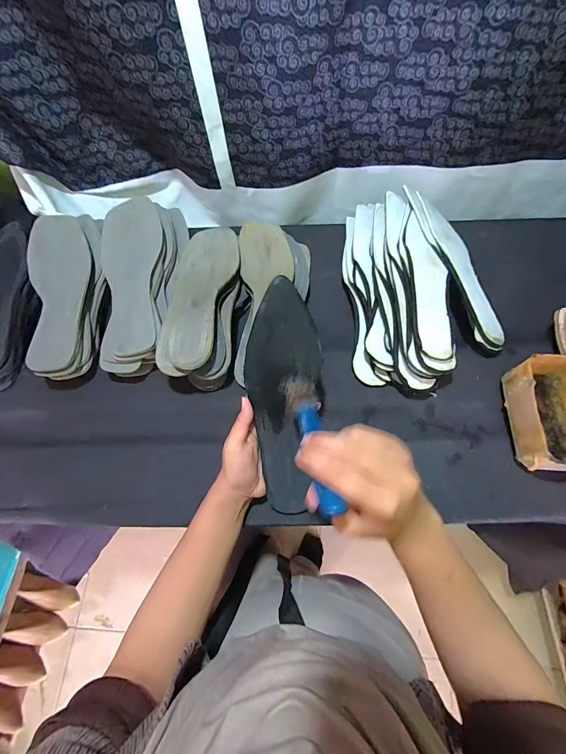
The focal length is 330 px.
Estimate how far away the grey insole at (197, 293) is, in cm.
44.6
